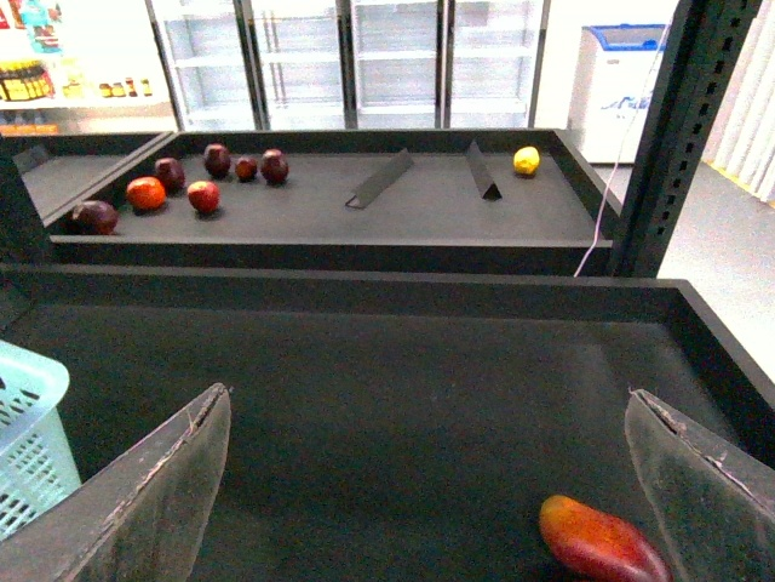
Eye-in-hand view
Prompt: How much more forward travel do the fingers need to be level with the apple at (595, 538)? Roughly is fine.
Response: 19 centimetres

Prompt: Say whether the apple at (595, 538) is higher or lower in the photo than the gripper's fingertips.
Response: lower

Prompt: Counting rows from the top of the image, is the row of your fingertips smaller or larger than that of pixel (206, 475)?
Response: smaller

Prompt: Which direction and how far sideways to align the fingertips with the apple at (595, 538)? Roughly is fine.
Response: right by 18 centimetres

